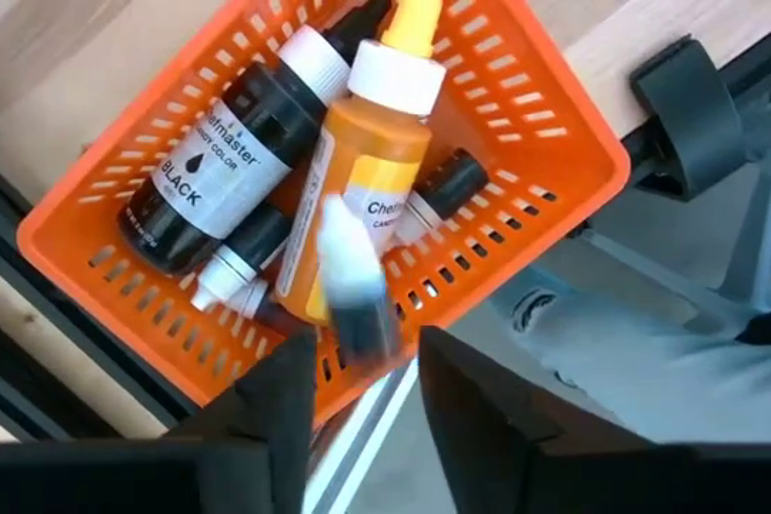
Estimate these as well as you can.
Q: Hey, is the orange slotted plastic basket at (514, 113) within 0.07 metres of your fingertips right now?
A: nope
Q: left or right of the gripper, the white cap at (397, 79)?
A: right
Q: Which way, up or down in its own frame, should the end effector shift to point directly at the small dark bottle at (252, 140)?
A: up
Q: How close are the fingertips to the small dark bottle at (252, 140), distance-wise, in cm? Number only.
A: 8.3
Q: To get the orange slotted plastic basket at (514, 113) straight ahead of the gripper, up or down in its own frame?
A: up
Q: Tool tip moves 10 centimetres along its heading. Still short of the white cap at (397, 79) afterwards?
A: nope
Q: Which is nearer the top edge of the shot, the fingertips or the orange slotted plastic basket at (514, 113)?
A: the orange slotted plastic basket at (514, 113)
